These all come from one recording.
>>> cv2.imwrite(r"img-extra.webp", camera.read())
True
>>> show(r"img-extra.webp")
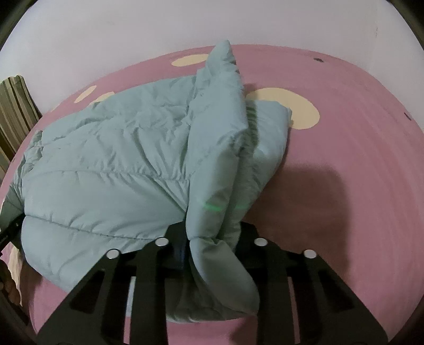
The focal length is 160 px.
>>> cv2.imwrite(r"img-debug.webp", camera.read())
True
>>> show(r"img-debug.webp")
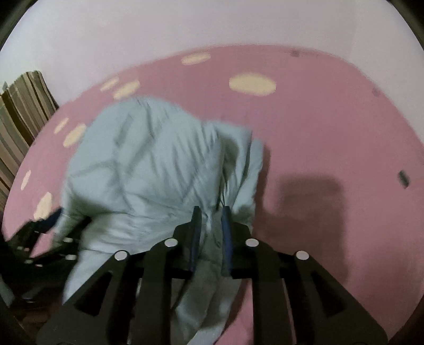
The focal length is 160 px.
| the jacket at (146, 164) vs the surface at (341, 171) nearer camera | The jacket at (146, 164). |
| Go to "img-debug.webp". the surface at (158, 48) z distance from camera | 52.4cm. |
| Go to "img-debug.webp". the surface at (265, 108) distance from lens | 28.4cm. |
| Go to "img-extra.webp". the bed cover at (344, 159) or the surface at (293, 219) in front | The surface at (293, 219). |
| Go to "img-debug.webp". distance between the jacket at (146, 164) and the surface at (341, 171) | 25.9cm. |
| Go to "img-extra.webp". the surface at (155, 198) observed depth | 12.9cm. |
